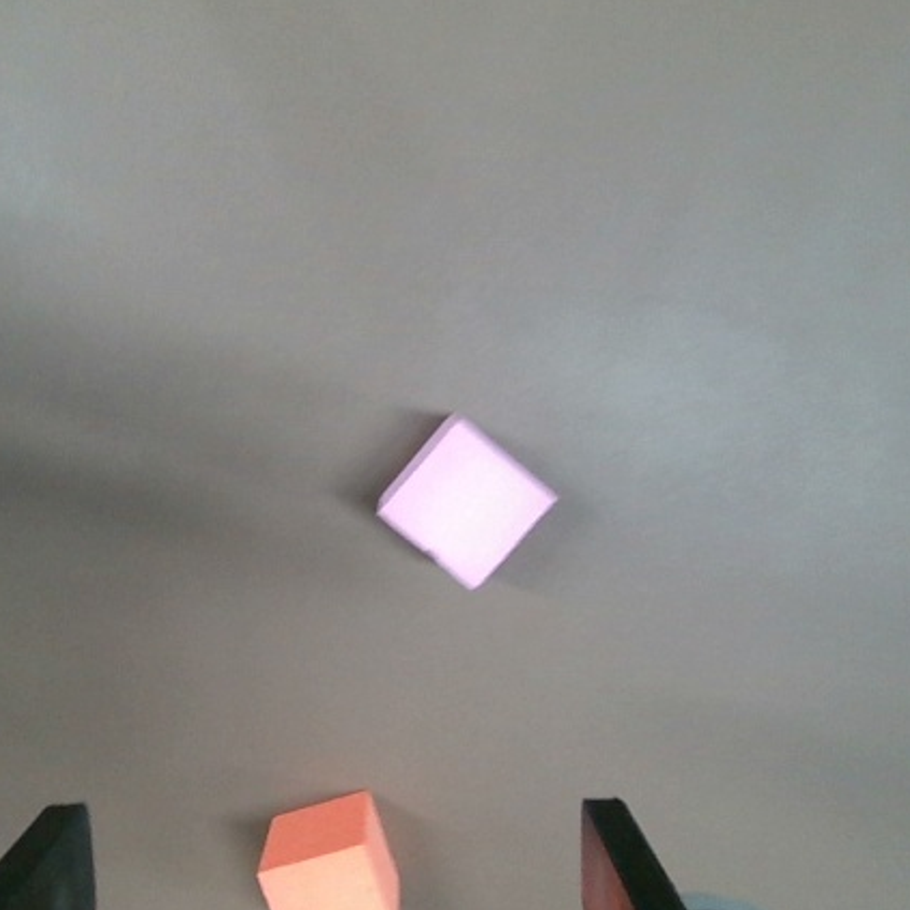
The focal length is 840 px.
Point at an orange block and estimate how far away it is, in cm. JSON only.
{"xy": [330, 880], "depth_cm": 43.5}
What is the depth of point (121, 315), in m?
0.450
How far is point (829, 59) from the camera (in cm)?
42.4
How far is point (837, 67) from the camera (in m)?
0.425
